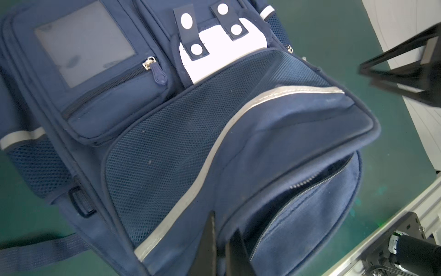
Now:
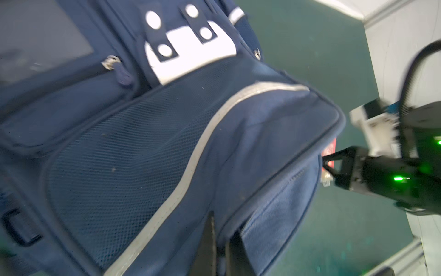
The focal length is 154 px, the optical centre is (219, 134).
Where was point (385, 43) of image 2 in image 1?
out of view
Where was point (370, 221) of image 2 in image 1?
[380, 168]
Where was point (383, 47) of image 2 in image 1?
out of view
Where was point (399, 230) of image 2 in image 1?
[419, 169]
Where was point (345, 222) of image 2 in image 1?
hidden
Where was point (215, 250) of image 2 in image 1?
on the gripper
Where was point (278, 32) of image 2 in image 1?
out of view
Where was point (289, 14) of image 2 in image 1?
out of view
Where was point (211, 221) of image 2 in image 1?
on the gripper
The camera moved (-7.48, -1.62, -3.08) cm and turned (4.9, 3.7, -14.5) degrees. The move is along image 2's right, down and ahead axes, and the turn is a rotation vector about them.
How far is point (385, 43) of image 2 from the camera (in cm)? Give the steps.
In image 1: out of view, so can't triangulate
Depth ≈ 55.0 cm
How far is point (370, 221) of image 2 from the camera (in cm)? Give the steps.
In image 1: (380, 168)
Lens distortion: small, but non-square pixels can throw off triangulation
Depth ≈ 41.2 cm
